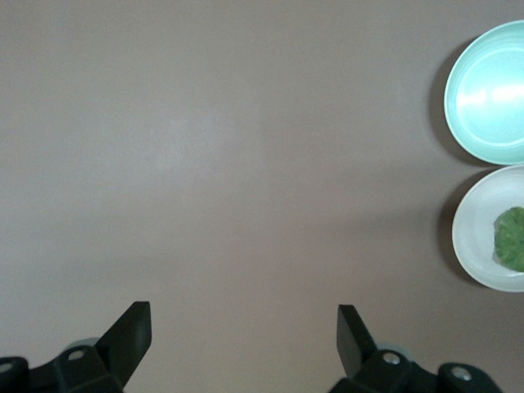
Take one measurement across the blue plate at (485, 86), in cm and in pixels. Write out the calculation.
Physical size ≈ 17.5 cm
Edge pixels: (483, 34), (483, 160)
Apparent size = 160 − 34 = 126 px
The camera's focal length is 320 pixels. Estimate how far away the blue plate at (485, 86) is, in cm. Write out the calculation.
Distance from the camera = focal length × physical size ÷ apparent size = 320 × 17.5 ÷ 126 = 44.4 cm
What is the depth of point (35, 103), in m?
0.537
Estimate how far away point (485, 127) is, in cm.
47.4
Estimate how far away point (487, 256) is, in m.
0.505
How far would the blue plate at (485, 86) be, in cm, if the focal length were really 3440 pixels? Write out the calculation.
Distance from the camera = focal length × physical size ÷ apparent size = 3440 × 17.5 ÷ 126 = 477.8 cm
